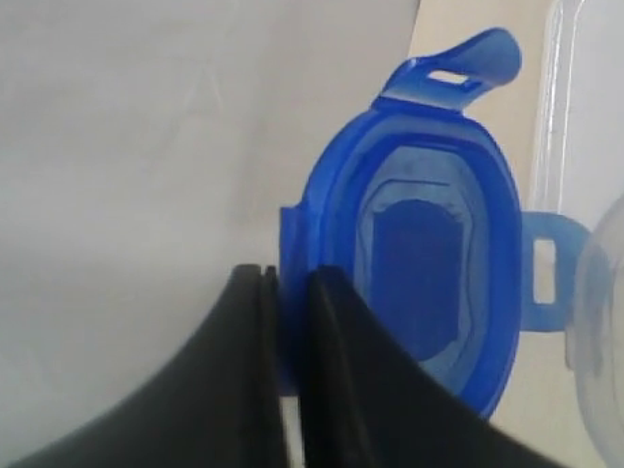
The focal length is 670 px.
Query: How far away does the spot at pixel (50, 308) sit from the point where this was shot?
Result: 50.6 centimeters.
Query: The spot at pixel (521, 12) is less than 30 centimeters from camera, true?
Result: No.
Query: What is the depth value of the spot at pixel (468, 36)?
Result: 53.5 centimeters.
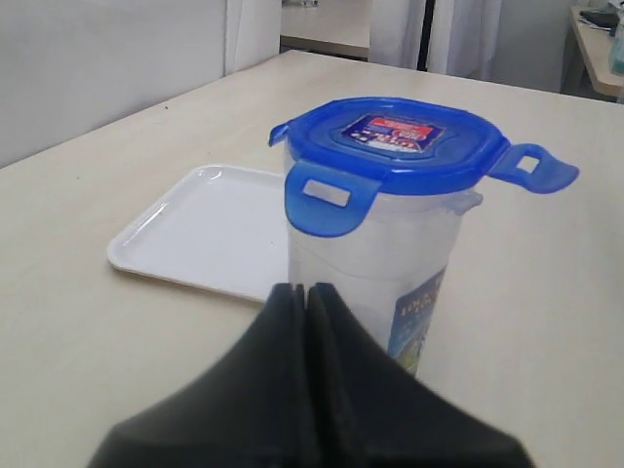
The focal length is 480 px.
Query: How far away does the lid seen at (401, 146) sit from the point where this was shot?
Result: 18.4 centimeters.
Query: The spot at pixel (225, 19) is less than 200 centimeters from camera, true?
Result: Yes.
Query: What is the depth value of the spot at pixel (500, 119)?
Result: 71.7 centimeters.
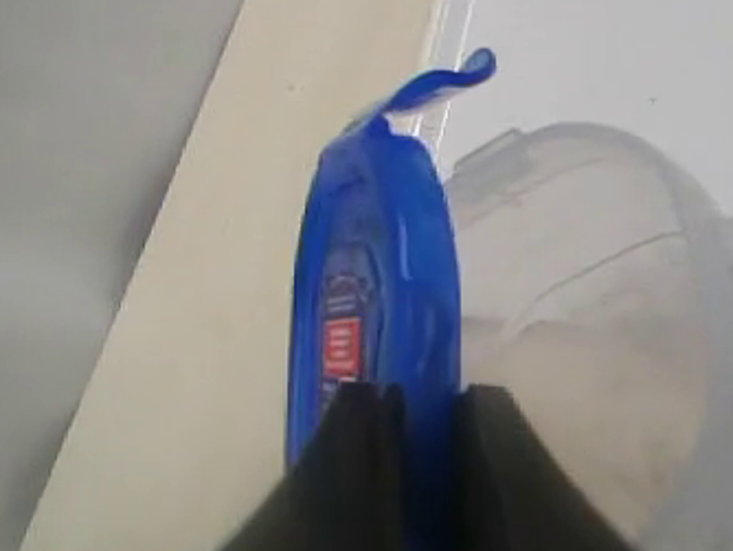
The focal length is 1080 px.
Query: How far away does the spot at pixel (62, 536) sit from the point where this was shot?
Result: 58.6 centimeters.
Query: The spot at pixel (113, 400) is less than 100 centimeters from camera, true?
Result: Yes.
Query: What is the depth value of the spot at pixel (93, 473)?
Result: 58.6 centimeters.
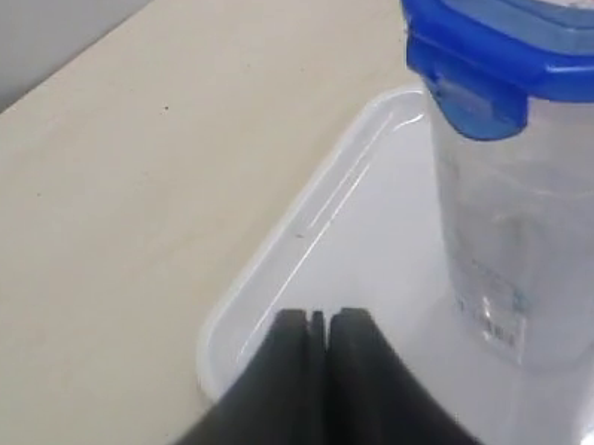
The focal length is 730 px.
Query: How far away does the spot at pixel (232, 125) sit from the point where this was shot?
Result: 41.1 centimeters.
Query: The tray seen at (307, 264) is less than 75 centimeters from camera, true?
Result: Yes.
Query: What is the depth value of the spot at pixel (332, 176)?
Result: 36.7 centimeters.
